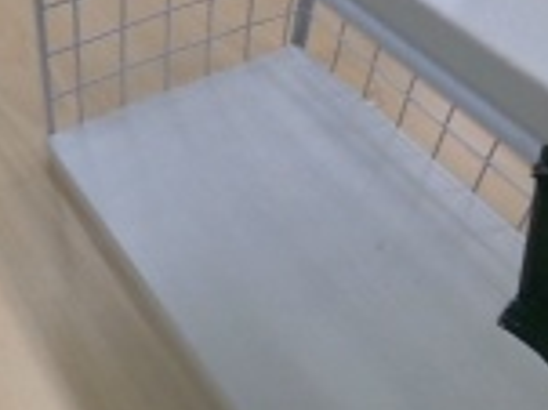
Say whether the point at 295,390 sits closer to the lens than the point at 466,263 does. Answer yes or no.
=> yes
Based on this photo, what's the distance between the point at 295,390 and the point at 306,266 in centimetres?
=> My estimate is 6.0 cm.
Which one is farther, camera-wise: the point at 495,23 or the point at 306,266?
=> the point at 306,266
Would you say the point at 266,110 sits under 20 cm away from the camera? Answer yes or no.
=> no
